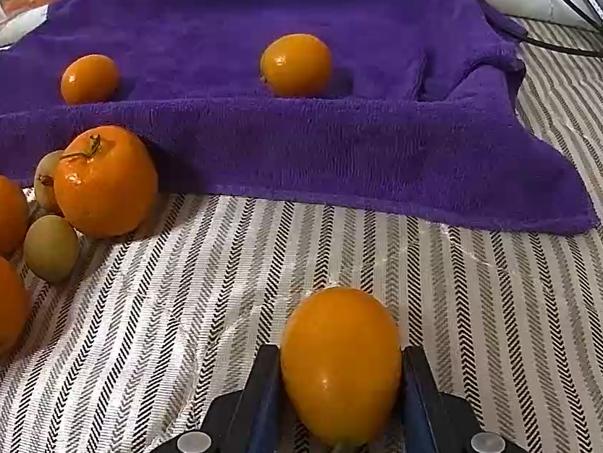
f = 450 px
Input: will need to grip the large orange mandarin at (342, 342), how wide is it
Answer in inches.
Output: 1.1 inches
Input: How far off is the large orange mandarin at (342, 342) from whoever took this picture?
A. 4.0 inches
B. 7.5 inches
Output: A.
